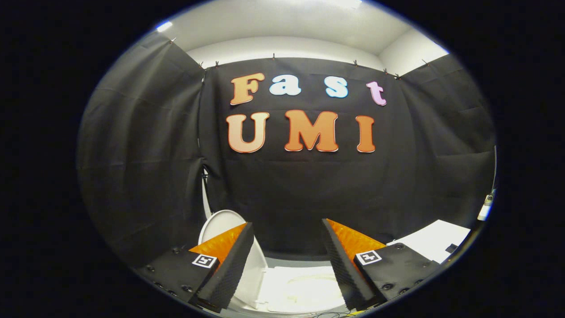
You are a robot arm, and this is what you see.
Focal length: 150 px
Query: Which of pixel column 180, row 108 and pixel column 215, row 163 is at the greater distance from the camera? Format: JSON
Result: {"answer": "pixel column 215, row 163"}
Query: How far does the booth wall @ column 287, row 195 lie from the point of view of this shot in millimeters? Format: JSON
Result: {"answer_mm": 1127}
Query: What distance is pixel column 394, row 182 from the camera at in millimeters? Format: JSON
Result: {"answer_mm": 1015}
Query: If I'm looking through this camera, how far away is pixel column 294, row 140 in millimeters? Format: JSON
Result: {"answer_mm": 1101}
